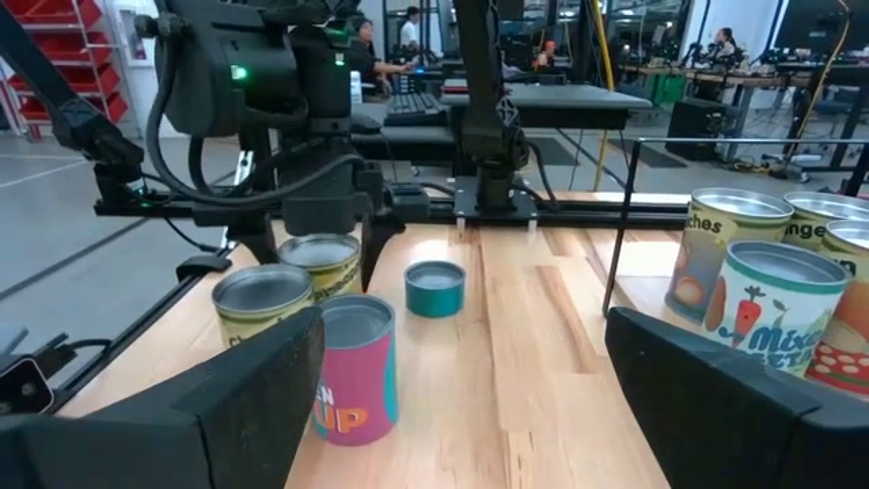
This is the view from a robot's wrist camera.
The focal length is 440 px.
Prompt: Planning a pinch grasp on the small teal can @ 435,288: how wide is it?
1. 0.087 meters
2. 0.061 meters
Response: 2

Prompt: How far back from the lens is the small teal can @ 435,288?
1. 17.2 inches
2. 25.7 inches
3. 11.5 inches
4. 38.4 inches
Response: 1

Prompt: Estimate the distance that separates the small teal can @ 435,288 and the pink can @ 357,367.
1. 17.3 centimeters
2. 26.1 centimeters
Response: 1

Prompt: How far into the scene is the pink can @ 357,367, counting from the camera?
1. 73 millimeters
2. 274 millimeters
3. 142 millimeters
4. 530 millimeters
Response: 2

